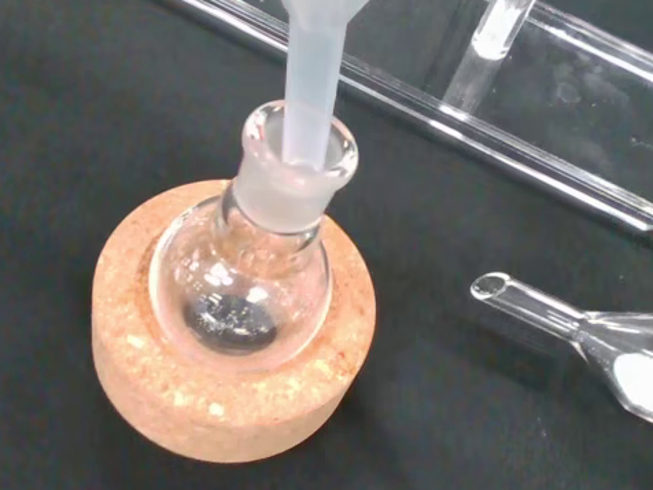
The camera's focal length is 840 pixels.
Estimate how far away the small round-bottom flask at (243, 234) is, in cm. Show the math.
Real size ≈ 4.0 cm
Endpoints: (176, 221), (324, 250)
Apparent size = √((324 − 176)² + (250 − 221)²) = 151 px
Depth = focal length × real size / apparent size = 840 × 4.0 / 151 = 22.3 cm
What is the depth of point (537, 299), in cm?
27.4
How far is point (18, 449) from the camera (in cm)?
22.0
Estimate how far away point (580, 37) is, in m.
0.376
